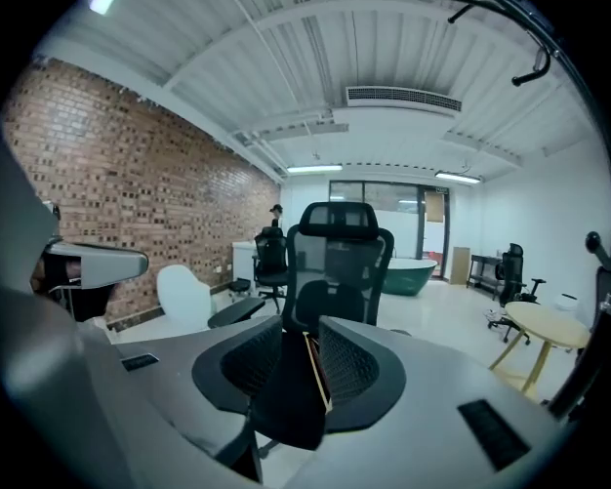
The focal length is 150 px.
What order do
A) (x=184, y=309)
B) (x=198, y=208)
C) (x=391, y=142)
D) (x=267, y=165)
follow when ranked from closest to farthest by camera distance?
(x=184, y=309), (x=198, y=208), (x=391, y=142), (x=267, y=165)

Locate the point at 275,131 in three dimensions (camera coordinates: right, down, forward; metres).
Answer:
(-0.726, -2.906, 3.208)

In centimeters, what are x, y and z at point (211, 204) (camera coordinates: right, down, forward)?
(-193.0, -83.6, 266.7)

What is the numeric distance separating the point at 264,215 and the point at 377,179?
4.343 meters

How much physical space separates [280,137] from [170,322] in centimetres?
449.4

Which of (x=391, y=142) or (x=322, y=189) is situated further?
(x=322, y=189)

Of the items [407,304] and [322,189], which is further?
[322,189]

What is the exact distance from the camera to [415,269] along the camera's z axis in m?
3.134

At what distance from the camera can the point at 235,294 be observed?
10.101ft

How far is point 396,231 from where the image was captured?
200.03 inches

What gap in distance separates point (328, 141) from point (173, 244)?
14.182ft

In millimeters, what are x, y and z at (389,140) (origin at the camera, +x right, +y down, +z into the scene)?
(2238, -2725, 3151)

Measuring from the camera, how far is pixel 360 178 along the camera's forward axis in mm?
5210

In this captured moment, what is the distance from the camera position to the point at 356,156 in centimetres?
428.1

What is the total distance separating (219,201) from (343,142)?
3543mm

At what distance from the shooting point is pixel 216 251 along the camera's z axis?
9.536ft

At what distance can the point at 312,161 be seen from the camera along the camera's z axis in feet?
15.627

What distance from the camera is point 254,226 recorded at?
4.230 m

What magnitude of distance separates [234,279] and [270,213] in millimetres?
2648

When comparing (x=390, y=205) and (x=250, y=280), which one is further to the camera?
(x=390, y=205)

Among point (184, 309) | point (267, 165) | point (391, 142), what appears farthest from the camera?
point (267, 165)

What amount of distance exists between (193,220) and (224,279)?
5.218ft

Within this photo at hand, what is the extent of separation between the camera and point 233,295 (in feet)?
9.888
